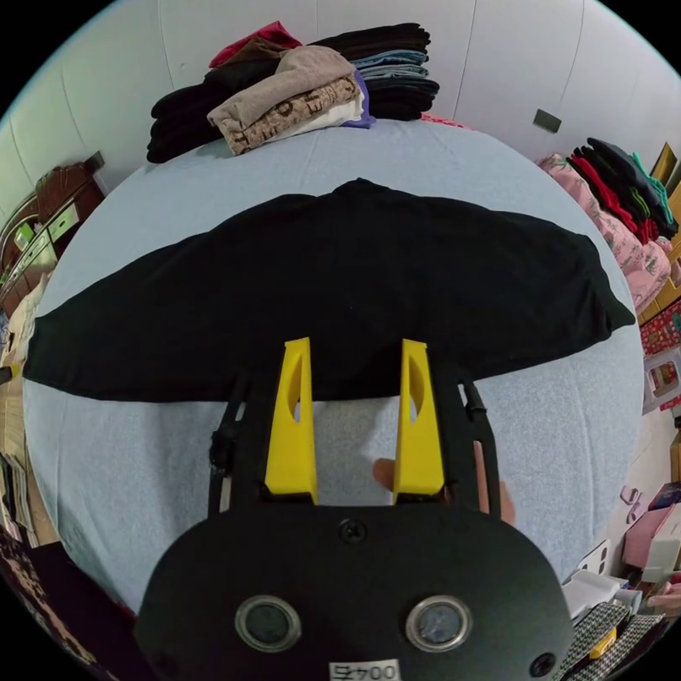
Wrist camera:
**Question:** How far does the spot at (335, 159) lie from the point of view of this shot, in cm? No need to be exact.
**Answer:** Estimated at 40 centimeters.

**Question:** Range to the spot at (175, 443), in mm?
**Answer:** About 187 millimeters.

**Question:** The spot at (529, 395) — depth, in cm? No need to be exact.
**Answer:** It's roughly 19 centimeters from the lens.

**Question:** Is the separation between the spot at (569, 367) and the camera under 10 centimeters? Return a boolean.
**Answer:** false

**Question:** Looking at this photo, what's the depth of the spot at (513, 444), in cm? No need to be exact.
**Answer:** About 17 centimeters.

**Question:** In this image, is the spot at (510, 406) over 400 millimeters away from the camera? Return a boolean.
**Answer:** false

